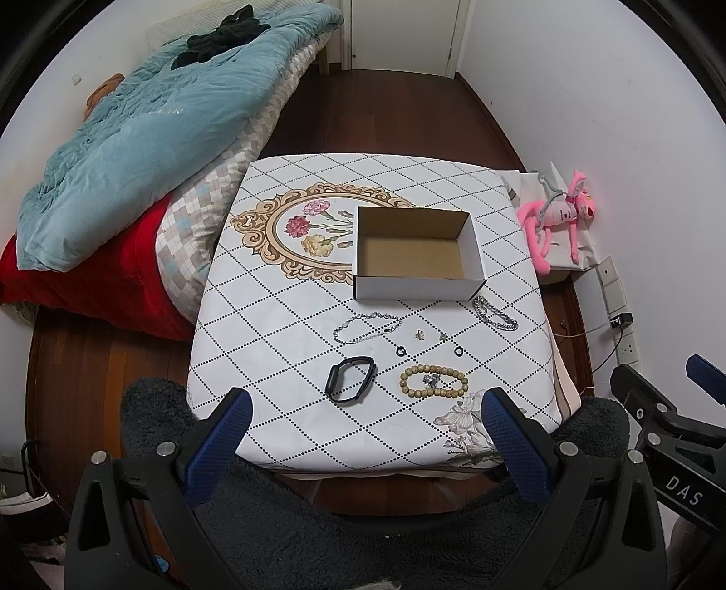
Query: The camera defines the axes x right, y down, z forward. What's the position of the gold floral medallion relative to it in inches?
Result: -4.5, -5.2, 17.9
